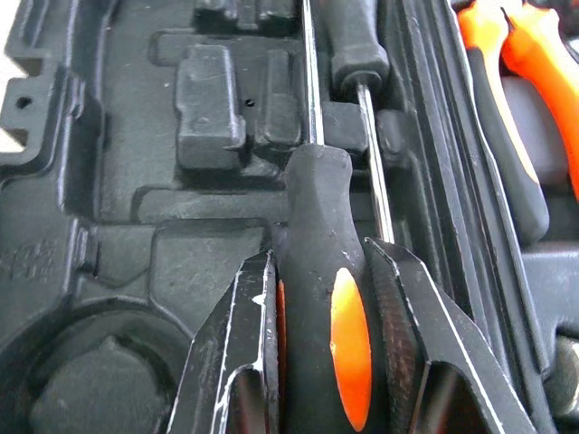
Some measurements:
**Which sits in front relative to the camera, the spot at pixel (91,145) or the long screwdriver @ (318,227)? Answer in JSON.**
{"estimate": "long screwdriver @ (318,227)"}

**What's the distance from my viewpoint to the spot at pixel (151,237) (cm)? Answer in JSON.**
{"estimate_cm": 11}

**Range to the spot at pixel (270,387) (cm)? Answer in JSON.**
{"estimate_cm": 6}

**What's the distance to the spot at pixel (306,227) from the camera position (cm)? Answer in JSON.**
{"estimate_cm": 9}

**Under 16 cm from the camera, the spot at pixel (98,369)? Answer in JSON.**
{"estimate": true}

**Report the depth value at the spot at pixel (357,70). Report lengths in cm. Answer in JSON.**
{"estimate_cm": 12}

